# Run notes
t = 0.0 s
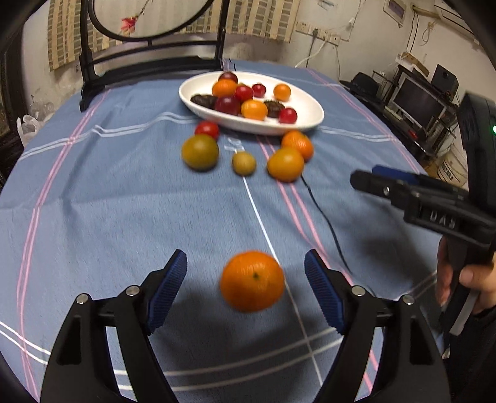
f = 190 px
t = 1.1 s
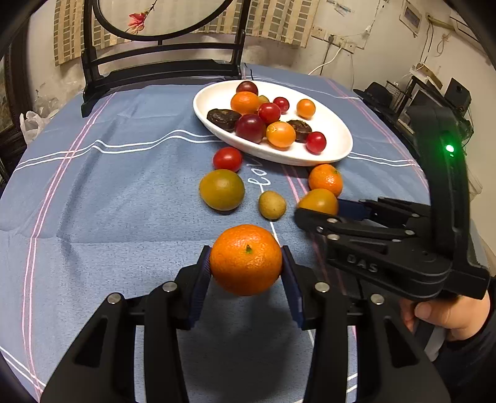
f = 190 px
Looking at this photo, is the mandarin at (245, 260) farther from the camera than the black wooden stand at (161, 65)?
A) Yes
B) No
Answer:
B
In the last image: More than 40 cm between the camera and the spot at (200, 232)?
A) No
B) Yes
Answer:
A
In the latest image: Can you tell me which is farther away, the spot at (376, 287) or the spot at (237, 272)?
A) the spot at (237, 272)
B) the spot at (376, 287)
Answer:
B
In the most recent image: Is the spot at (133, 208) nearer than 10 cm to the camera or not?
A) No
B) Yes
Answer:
A
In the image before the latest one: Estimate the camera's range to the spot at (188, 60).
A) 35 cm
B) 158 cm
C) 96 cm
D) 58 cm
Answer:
A
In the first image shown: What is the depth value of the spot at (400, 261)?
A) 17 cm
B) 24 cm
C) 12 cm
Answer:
A
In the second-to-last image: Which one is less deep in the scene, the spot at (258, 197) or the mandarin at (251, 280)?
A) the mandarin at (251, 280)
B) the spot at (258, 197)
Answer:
A
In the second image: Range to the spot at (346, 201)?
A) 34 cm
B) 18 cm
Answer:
B
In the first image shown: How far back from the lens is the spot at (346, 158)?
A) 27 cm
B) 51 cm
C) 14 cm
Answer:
A
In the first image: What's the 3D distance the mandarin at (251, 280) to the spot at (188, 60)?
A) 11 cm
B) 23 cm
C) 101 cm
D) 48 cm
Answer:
D
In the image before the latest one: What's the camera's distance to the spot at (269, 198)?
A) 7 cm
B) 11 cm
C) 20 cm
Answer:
C
